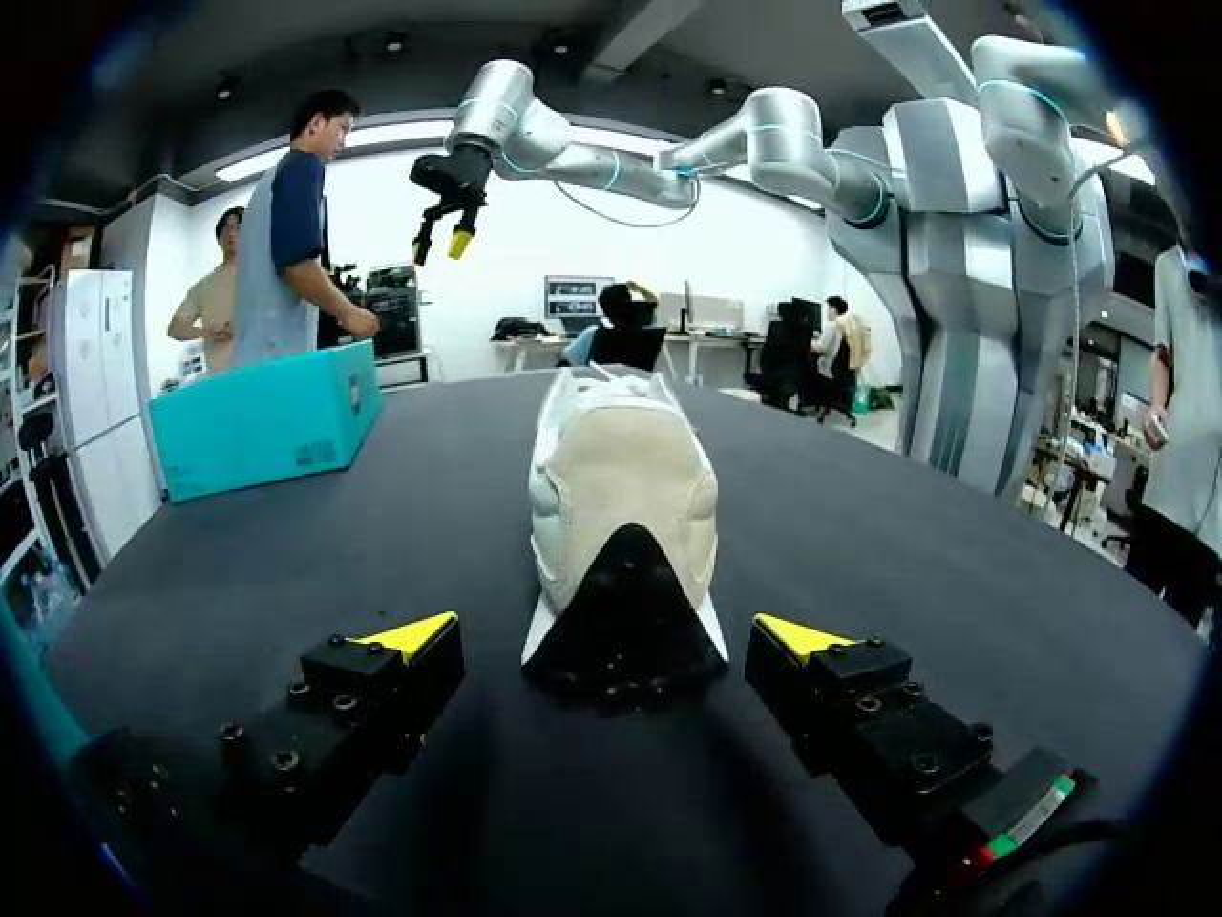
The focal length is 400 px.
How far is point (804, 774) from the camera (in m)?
0.11
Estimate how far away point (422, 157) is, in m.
0.38
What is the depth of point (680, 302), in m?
3.35
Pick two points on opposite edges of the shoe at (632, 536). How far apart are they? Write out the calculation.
Real size ≈ 6.9 cm
Opposite edges: (533, 533), (716, 539)
Size in the image = √((716 − 533)² + (539 − 533)²) = 183 px
